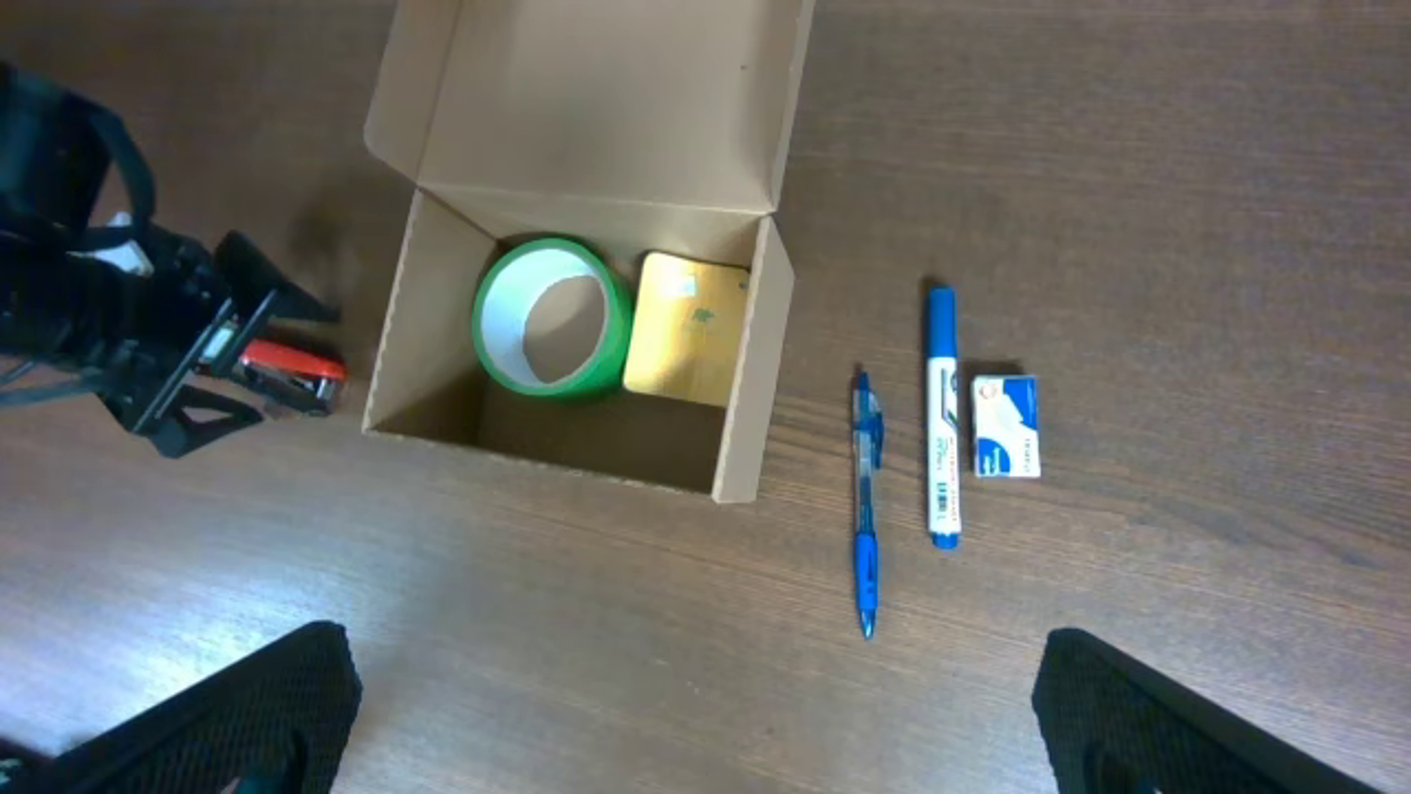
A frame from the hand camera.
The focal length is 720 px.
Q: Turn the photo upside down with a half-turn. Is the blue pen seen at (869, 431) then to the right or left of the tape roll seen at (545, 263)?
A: left
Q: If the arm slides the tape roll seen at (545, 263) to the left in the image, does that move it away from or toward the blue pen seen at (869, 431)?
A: away from
